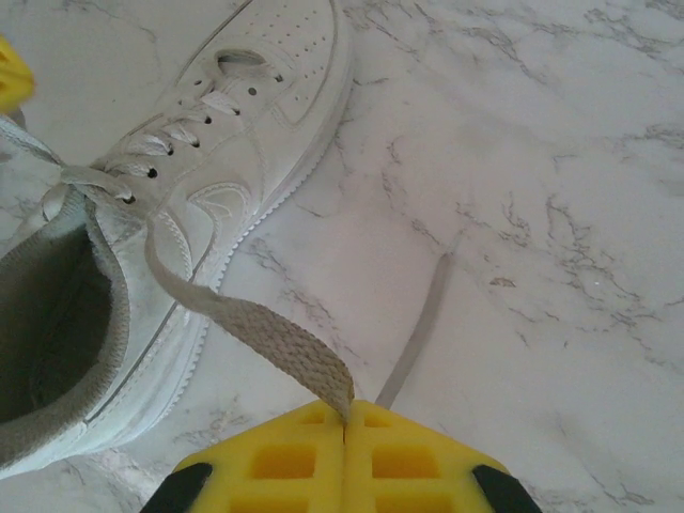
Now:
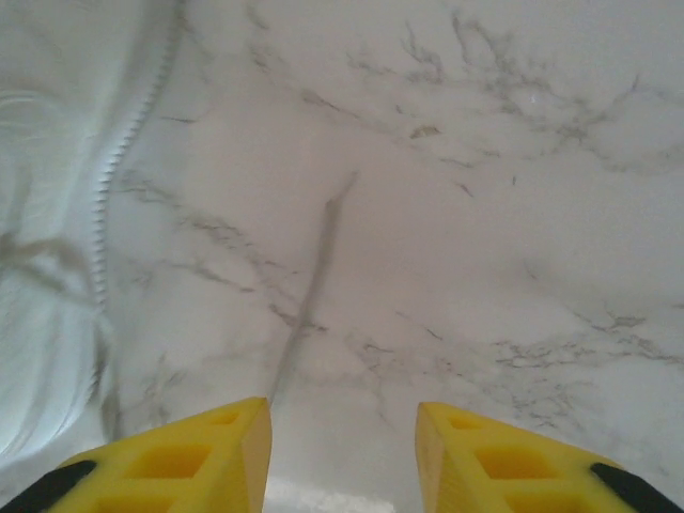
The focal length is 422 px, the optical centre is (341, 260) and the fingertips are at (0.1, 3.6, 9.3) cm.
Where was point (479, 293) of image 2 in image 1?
[513, 429]
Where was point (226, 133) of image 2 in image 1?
[343, 233]
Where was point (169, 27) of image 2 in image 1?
[327, 142]
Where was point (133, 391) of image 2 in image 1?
[202, 419]
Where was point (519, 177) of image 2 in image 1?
[571, 343]
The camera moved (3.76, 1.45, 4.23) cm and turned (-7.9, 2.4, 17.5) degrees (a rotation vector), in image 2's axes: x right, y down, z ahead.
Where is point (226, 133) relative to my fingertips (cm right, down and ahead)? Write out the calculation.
Same point in image 1: (343, 233)
Lens distortion: small
With the camera's turn undone = (343, 233) rotated by (7.9, -2.4, -17.5) degrees = (308, 178)
Parallax in x = 308 - 226 = 82 px
Pixels from centre = 308 - 341 = -33 px
Depth = (focal length * move right - pixels from centre * move ahead) / parallax = (422 * 3.76 - (-33) * 4.23) / 82 = (1586.72 - (-139.59)) / 82 = 1726.31 / 82 = 21.1 cm
Right of the camera = (x - centre x) * depth / focal length = (226 - 341) * 21.1 / 422 = -5.8 cm
Down from the camera = (y - centre y) * depth / focal length = (133 - 260) * 21.1 / 422 = -6.4 cm
Offset = (right, down, depth) - fingertips = (-5.8, -6.4, 21.1) - (0.1, 3.6, 9.3) = (-5.9, -10.0, 11.8) cm
Between the fingers? no
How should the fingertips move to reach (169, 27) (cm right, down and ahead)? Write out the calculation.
Same point in image 1: (327, 142)
Lens distortion: small
With the camera's turn undone = (327, 142) rotated by (7.9, -2.4, -17.5) degrees = (263, 90)
Parallax in x = 263 - 169 = 94 px
Pixels from centre = 263 - 341 = -78 px
Depth = (focal length * move right - pixels from centre * move ahead) / parallax = (422 * 3.76 - (-78) * 4.23) / 94 = (1586.72 - (-329.94)) / 94 = 1916.66 / 94 = 20.4 cm
Right of the camera ~ -8.4 cm
Down from the camera ~ -11.4 cm
Offset = (right, down, depth) - fingertips = (-8.4, -11.4, 20.4) - (0.1, 3.6, 9.3) = (-8.5, -15.0, 11.1) cm
Between the fingers? no
